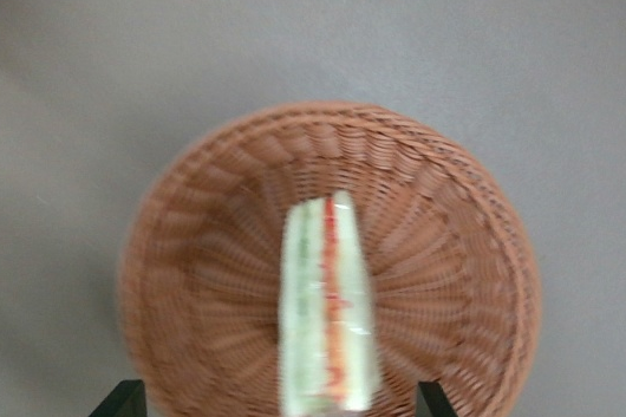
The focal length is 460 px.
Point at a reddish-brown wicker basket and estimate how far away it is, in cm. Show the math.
Pixel: (445, 241)
Edge pixels: (166, 415), (492, 179)
Span in pixels = √((492 − 166)² + (415 − 179)²) = 402 px
Physical span ≈ 28.7 cm
Distance from the camera = focal length × physical span / span in pixels = 460 × 28.7 / 402 = 32.8 cm
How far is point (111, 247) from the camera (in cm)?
37.7
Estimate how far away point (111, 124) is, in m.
0.356
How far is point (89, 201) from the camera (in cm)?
37.0
